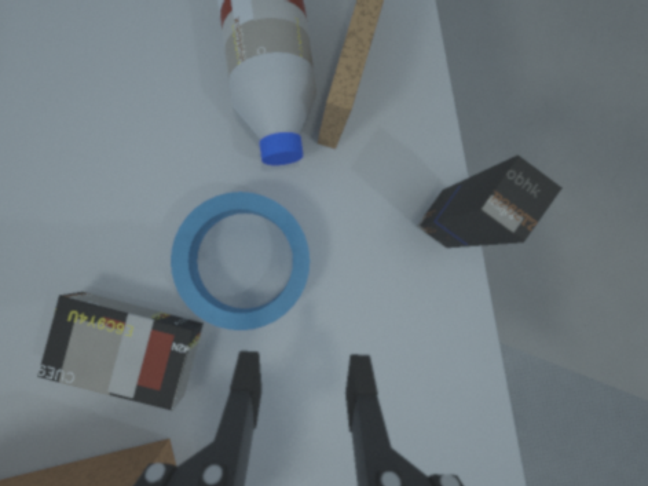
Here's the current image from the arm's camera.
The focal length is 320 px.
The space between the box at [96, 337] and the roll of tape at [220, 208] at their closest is 0.9cm.
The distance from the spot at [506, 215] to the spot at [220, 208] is 18.0cm.
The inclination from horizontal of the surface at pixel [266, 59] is 5°.
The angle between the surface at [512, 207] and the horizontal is 0°.
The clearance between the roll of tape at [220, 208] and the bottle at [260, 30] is 2.2cm.
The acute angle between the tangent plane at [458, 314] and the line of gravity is 90°.
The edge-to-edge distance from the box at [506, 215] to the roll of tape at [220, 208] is 9.0cm.
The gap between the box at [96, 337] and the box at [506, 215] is 18.8cm.
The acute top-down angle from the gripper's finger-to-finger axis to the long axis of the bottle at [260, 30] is 81°.
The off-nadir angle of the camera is 7°.
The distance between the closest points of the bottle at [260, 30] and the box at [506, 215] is 10.3cm.
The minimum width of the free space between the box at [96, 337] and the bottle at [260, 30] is 12.9cm.
